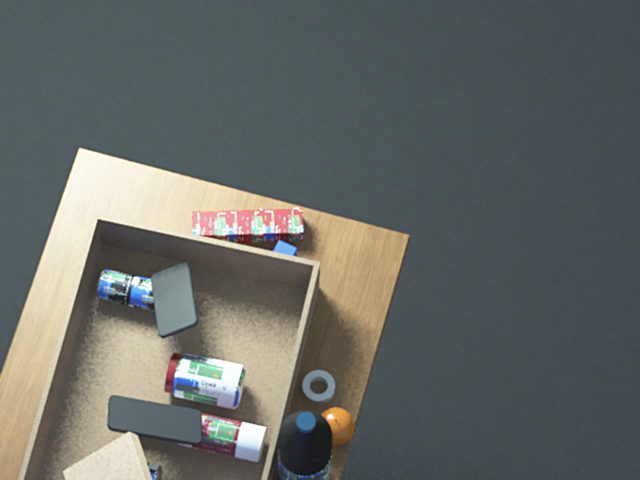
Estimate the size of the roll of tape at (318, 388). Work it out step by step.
Real size ≈ 5.8 cm
Opposite edges: (318, 370), (318, 403)
Size in pixels = 403 − 370 = 33 px
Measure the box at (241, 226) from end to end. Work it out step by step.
Real size ≈ 19.3 cm
Opposite edges: (192, 228), (302, 224)
Size in pixels = √((302 − 192)² + (228 − 224)²) = 110 px
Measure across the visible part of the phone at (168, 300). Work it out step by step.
Real size ≈ 7.1 cm
Opposite edges: (154, 303), (193, 297)
Size in pixels = √((193 − 154)² + (303 − 297)²) = 39 px
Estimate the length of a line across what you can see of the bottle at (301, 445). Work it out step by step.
Real size ≈ 8.5 cm
Opposite edges: (278, 445), (331, 445)
Size in pixels = 331 − 278 = 53 px
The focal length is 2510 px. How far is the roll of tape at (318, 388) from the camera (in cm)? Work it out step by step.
Distance = focal length × real size / size in pixels = 2510 × 5.8 / 33 = 441.2 cm
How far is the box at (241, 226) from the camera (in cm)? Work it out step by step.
Distance = focal length × real size / size in pixels = 2510 × 19.3 / 110 = 440.4 cm
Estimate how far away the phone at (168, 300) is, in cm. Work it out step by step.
Distance = focal length × real size / size in pixels = 2510 × 7.1 / 39 = 456.9 cm
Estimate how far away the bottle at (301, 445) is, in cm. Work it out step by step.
Distance = focal length × real size / size in pixels = 2510 × 8.5 / 53 = 402.5 cm
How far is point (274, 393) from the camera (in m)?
4.32
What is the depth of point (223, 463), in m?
4.27
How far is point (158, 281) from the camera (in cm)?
433.1
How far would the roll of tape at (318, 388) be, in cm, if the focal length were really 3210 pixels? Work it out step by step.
Distance = focal length × real size / size in pixels = 3210 × 5.8 / 33 = 564.2 cm
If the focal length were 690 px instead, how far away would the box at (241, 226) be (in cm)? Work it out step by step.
Distance = focal length × real size / size in pixels = 690 × 19.3 / 110 = 121.1 cm
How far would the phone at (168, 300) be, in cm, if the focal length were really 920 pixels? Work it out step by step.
Distance = focal length × real size / size in pixels = 920 × 7.1 / 39 = 167.5 cm
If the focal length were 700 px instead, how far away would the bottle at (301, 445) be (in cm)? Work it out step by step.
Distance = focal length × real size / size in pixels = 700 × 8.5 / 53 = 112.3 cm
